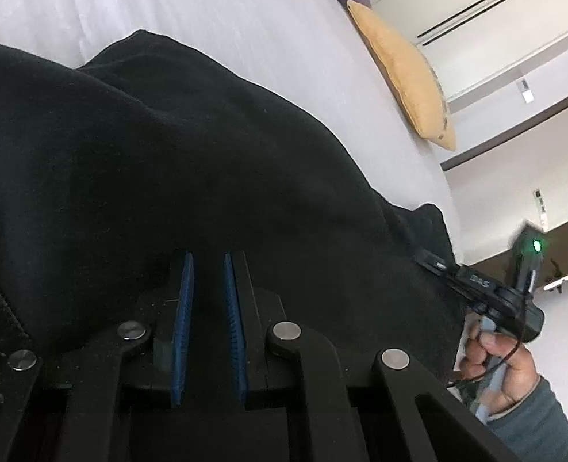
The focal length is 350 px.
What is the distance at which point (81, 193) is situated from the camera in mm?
94

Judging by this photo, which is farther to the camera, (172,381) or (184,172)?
(184,172)

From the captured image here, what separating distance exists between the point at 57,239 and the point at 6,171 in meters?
0.03

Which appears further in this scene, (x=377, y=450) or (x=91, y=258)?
(x=91, y=258)

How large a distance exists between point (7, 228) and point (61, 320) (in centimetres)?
3.1

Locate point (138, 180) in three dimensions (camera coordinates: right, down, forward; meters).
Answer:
(-0.048, -0.016, 0.111)

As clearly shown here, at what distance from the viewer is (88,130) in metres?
0.10

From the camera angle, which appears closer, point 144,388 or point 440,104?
point 144,388

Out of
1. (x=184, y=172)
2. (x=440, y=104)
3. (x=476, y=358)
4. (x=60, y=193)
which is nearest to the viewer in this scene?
(x=60, y=193)

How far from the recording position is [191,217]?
129mm

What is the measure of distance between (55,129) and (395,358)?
0.366 ft

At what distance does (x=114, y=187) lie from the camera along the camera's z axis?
10.3 cm

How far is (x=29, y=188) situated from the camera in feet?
0.27

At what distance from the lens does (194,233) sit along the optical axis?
0.13m

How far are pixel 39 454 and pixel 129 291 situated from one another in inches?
2.53

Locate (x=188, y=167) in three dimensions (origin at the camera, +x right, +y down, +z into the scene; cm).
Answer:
(-3.5, -2.4, 12.8)

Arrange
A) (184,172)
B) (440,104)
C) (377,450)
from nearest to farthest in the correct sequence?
(377,450)
(184,172)
(440,104)

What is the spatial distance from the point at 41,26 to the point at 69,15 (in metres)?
0.02

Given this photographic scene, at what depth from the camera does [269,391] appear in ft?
0.22

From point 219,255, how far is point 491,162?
271.7 centimetres

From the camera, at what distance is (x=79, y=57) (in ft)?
0.41

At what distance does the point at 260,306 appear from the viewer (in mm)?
94

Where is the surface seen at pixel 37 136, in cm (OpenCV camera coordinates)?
(-7.1, -2.6, 8.3)
